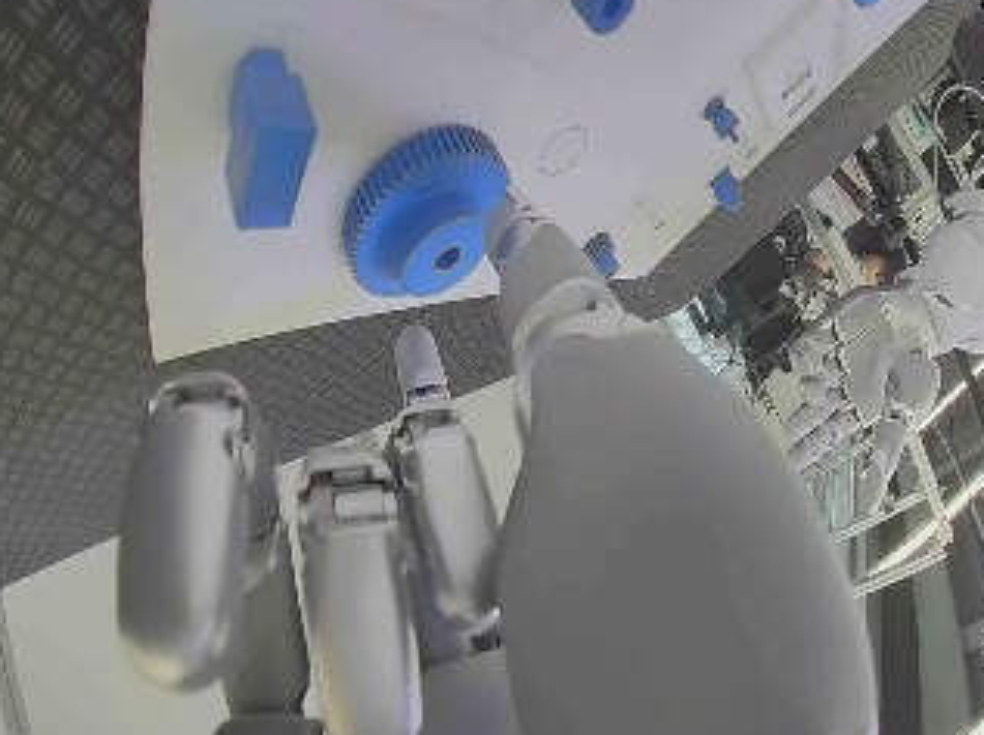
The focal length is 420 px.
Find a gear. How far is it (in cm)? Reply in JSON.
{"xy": [426, 206], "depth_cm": 11.9}
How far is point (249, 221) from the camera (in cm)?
6.8
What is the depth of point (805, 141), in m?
0.338
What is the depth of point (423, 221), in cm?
12.0
